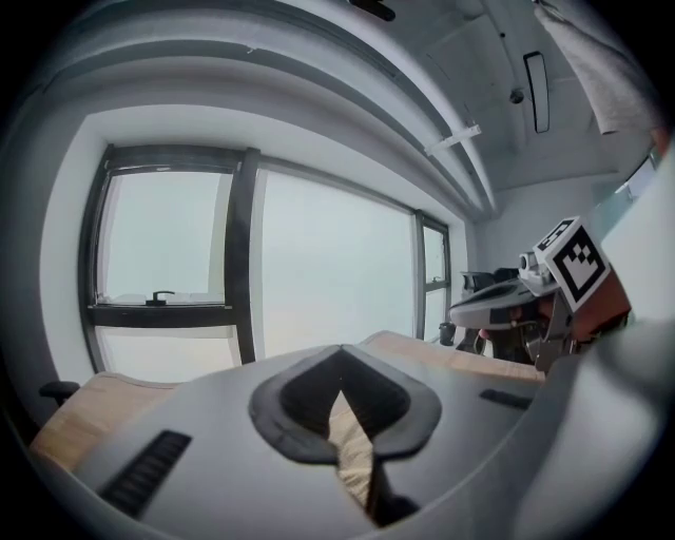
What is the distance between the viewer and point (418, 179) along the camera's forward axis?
1.15 m

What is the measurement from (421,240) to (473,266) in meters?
1.31

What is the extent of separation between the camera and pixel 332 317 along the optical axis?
1.08 metres

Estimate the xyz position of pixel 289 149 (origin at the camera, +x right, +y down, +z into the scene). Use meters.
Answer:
(-0.277, -0.677, 0.751)

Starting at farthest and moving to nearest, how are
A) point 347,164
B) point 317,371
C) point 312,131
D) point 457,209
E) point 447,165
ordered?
point 457,209, point 447,165, point 347,164, point 312,131, point 317,371

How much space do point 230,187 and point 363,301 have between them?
1.17 metres

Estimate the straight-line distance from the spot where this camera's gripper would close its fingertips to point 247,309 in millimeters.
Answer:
757

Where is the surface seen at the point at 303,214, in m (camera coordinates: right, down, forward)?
(-0.227, -0.349, 0.975)

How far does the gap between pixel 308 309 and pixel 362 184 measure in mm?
1018

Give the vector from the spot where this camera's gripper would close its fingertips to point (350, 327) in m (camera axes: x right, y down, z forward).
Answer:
(0.083, 0.391, 1.047)

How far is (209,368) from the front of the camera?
625 millimetres

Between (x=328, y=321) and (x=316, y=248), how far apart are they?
0.50m

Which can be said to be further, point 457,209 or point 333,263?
point 457,209

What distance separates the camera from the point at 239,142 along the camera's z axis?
2.083 feet

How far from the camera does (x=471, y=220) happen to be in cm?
217.5

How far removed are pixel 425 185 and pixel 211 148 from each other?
63.04 inches

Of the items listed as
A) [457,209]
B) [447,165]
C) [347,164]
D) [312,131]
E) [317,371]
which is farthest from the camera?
[457,209]

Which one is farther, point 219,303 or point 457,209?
point 457,209

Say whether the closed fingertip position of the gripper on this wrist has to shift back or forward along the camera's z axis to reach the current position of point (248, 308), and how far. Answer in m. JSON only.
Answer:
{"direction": "forward", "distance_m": 0.592}

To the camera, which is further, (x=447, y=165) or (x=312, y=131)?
(x=447, y=165)

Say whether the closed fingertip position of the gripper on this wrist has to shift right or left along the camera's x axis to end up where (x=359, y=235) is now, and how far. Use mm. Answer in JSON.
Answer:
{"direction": "right", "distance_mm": 152}

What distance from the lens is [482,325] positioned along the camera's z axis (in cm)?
13.6

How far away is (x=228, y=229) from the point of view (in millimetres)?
663

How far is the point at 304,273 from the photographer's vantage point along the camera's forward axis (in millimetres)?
973

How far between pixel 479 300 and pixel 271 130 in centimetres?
98.3

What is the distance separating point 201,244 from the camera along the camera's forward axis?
667mm

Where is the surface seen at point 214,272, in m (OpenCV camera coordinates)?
(-0.643, 0.020, 0.702)
